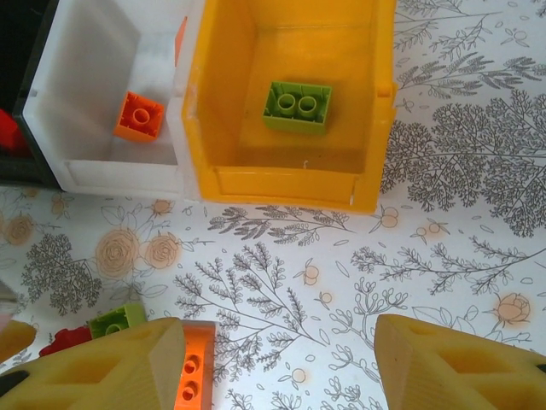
**Question:** To reach the white bin at column 95, row 76, which vertical direction in the picture must the yellow bin at column 281, row 184 travel?
**Answer:** up

**Question:** In terms of the image's left and right, which way does the white bin at column 95, row 76 go to reach the yellow bin at column 281, row 184?
**Answer:** right

